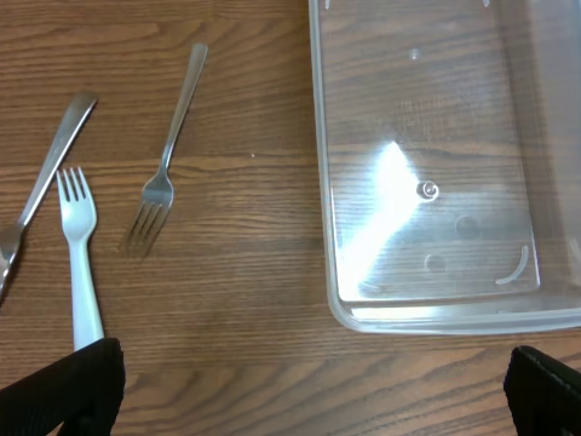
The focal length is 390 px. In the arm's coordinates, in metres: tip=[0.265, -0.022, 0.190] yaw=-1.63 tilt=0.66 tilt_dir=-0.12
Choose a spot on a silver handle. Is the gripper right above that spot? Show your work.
Silver handle: pixel (82, 103)
Going straight down, the gripper lands at: (302, 320)
Gap right in the picture ≈ -0.179 m
Gap up in the picture ≈ 0.167 m
Picture right, in the arm's axes = (cos(yaw), sin(yaw)) = (cos(-1.63), sin(-1.63)) = (-0.059, -0.998)
Picture up, in the arm's axes = (-sin(yaw), cos(yaw)) = (0.998, -0.059)
Move = gap right × picture right + gap up × picture up = -0.179 × (-0.059, -0.998) + 0.167 × (0.998, -0.059) = (0.177, 0.169) m
Goal = tip + move = (0.265, -0.022) + (0.177, 0.169) = (0.442, 0.147) m
Distance to move = √(0.177² + 0.169²) = 0.245 m
Lined up (within 0.02 m)? 0.245 ≥ 0.02, so no
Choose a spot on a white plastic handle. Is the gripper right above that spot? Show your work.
White plastic handle: pixel (88, 328)
Going straight down, the gripper lands at: (302, 320)
Gap right in the picture ≈ -0.152 m
Gap up in the picture ≈ -0.007 m
Picture right, in the arm's axes = (cos(yaw), sin(yaw)) = (cos(-1.63), sin(-1.63)) = (-0.059, -0.998)
Picture up, in the arm's axes = (-sin(yaw), cos(yaw)) = (0.998, -0.059)
Move = gap right × picture right + gap up × picture up = -0.152 × (-0.059, -0.998) + (-0.007) × (0.998, -0.059) = (0.002, 0.152) m
Goal = tip + move = (0.265, -0.022) + (0.002, 0.152) = (0.267, 0.130) m
Distance to move = √(0.002² + 0.152²) = 0.152 m
Lined up (within 0.02 m)? 0.152 ≥ 0.02, so no
